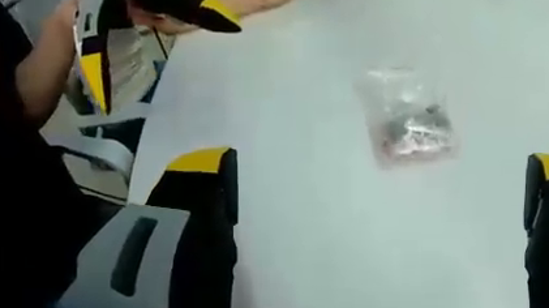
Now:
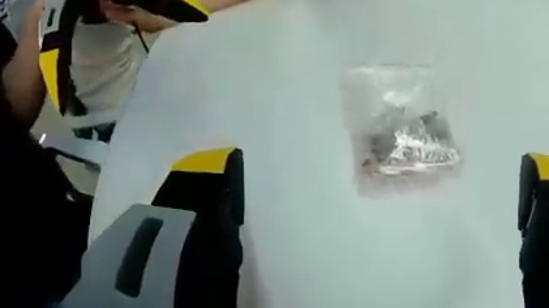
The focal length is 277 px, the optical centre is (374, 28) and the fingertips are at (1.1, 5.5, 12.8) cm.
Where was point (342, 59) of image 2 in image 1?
[350, 64]
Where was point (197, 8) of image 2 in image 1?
[231, 20]
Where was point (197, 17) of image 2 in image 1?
[230, 28]
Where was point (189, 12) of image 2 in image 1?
[223, 23]
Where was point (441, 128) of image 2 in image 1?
[442, 118]
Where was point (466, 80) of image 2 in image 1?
[461, 82]
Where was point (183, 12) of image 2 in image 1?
[216, 23]
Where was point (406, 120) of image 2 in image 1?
[413, 113]
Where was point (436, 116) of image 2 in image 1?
[438, 109]
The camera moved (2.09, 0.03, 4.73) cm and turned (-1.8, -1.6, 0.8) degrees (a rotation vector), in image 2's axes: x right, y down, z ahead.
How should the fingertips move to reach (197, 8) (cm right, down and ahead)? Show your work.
In image 1: (231, 20)
Lens distortion: too large to triangulate
Depth by eye ≈ 22.4 cm
Right of the camera ≈ -16.8 cm
Down from the camera ≈ -1.9 cm
Offset = (right, down, depth) - fingertips = (-16.8, -1.9, 22.4) - (1.1, 5.5, 12.8) = (-17.9, -7.4, 9.6) cm
If I closed now, would that point be between the fingertips? no
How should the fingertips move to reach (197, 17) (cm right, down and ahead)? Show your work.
In image 1: (230, 28)
Lens distortion: too large to triangulate
Depth by eye ≈ 22.6 cm
Right of the camera ≈ -17.0 cm
Down from the camera ≈ -1.1 cm
Offset = (right, down, depth) - fingertips = (-17.0, -1.1, 22.6) - (1.1, 5.5, 12.8) = (-18.1, -6.6, 9.8) cm
If I closed now, would that point be between the fingertips? no
